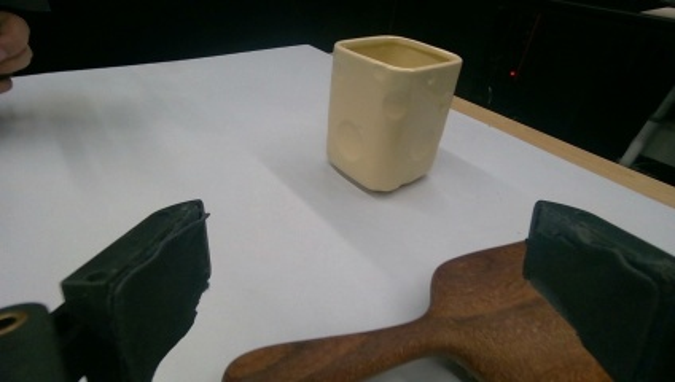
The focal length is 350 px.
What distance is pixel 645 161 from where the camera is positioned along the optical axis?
1.410m

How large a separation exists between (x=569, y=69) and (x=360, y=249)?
1.762 meters

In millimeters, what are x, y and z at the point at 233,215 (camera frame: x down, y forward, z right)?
(19, 266, -80)

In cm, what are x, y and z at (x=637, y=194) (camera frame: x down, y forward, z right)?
(0.4, 34.1, 29.9)

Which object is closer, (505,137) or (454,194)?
(454,194)

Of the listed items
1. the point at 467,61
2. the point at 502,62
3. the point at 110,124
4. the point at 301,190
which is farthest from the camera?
the point at 502,62

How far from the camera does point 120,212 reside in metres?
0.258

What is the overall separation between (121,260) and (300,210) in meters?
0.216

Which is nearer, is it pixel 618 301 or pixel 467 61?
pixel 618 301

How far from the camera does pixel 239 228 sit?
255mm

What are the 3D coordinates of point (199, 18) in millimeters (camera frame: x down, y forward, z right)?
(-358, 713, -284)

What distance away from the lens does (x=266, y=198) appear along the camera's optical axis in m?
0.286

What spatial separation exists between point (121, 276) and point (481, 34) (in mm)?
1796

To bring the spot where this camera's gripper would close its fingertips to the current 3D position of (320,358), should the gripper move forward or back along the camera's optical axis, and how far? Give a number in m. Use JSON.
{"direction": "forward", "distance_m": 0.042}

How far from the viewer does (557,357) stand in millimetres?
150

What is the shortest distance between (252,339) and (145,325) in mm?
136

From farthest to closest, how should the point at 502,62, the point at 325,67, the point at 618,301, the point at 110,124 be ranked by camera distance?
the point at 502,62
the point at 325,67
the point at 110,124
the point at 618,301

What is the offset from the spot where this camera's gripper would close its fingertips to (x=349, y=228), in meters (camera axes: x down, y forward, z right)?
(0.022, 0.153, 0.001)

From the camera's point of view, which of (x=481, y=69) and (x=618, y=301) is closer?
(x=618, y=301)

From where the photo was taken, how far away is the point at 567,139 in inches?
61.33

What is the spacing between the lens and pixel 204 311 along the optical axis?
0.199 m

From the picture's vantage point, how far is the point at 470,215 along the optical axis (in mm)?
291

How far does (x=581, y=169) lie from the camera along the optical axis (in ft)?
1.221

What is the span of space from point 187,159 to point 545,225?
1.014ft

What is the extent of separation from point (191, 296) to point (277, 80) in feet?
1.535

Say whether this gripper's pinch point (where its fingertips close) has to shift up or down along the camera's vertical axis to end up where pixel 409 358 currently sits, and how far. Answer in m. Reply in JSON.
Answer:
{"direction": "down", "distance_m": 0.071}

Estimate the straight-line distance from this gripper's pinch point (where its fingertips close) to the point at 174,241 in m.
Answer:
0.059
